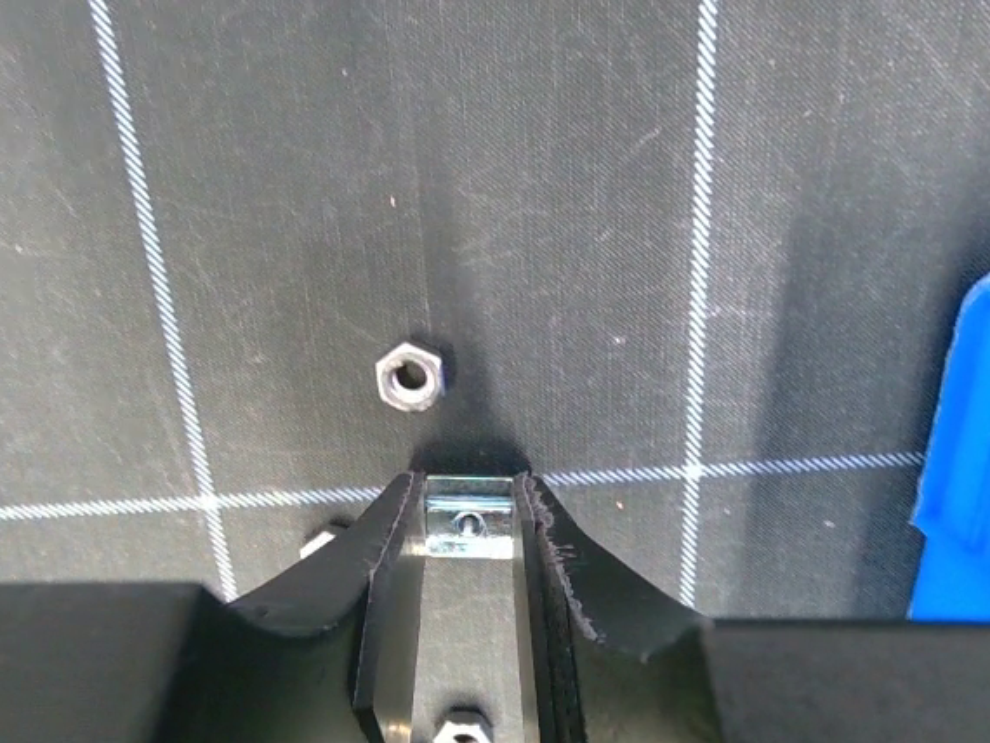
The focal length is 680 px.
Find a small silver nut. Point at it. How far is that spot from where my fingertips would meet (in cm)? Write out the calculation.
Where the fingertips would meet: at (469, 498), depth ≈ 14.9 cm
Small silver nut: at (412, 372), depth ≈ 14.2 cm
Forward = object depth − fingertip depth = 14.2 − 14.9 = -0.7 cm
Right of the fingertips ≈ -1.2 cm
Down from the fingertips ≈ -2.7 cm
Total distance = √(forward² + right² + down²) = √((-0.7)² + (-1.2)² + (-2.7)²) = 3.0 cm
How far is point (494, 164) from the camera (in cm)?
12.8
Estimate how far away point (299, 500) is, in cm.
15.3
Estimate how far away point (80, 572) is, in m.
0.160
